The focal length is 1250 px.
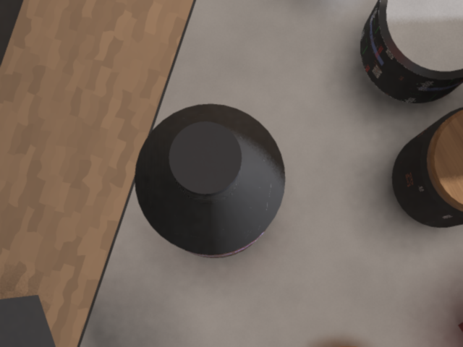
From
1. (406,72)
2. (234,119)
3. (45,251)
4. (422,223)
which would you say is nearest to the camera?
(234,119)

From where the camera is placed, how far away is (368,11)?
82.4 cm

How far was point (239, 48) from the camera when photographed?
32.38 inches

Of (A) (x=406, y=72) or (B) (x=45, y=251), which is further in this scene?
(B) (x=45, y=251)

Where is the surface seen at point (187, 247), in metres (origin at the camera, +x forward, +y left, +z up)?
(0.623, 0.022, -0.037)

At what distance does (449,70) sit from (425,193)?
0.072 metres

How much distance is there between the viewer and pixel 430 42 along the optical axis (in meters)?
0.712

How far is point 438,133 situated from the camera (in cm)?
67.1

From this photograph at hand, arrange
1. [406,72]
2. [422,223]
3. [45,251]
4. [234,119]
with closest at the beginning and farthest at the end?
[234,119]
[406,72]
[422,223]
[45,251]

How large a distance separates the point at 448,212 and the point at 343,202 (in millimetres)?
133

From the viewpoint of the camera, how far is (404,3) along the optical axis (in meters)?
0.713

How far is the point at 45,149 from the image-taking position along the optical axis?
1.591 meters

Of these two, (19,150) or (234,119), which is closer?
(234,119)

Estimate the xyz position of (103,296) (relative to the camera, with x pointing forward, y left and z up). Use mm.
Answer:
(809, 83, -80)

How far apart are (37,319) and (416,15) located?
0.901ft

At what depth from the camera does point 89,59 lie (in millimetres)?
1600

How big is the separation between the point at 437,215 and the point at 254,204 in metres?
0.166

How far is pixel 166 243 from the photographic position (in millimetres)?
812

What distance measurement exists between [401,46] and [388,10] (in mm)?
22

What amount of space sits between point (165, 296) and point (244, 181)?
0.245m

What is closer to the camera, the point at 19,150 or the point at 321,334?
the point at 321,334

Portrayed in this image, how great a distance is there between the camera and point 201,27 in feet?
2.702

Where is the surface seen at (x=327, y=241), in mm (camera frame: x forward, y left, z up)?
(812, -62, -44)
